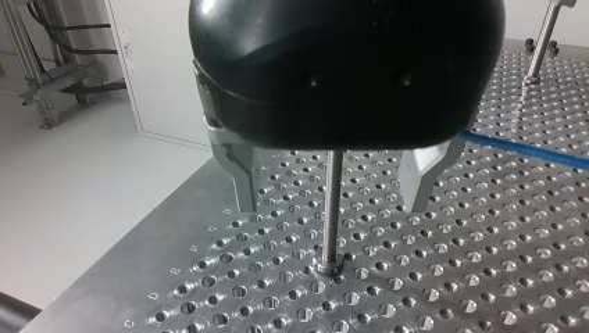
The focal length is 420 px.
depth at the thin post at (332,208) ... 0.229 m
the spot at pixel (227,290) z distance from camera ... 0.241 m
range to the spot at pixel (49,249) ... 1.213 m
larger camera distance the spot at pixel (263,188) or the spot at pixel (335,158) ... the spot at pixel (263,188)
